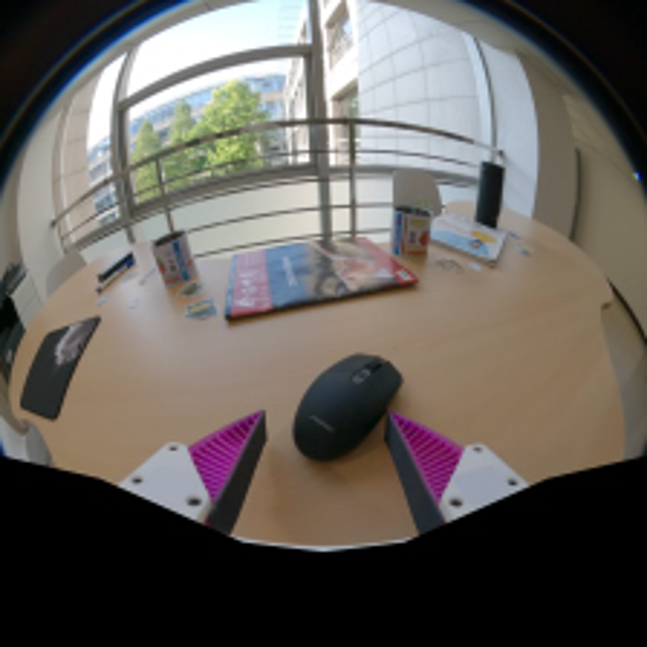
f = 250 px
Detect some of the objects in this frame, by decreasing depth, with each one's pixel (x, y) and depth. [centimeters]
- white chair: [417, 189]; 124.7 cm
- magazine: [457, 232]; 52.9 cm
- black cylindrical speaker: [492, 177]; 51.6 cm
- magazine: [287, 275]; 38.8 cm
- printed paper cup: [171, 252]; 37.1 cm
- black computer mouse: [345, 402]; 17.8 cm

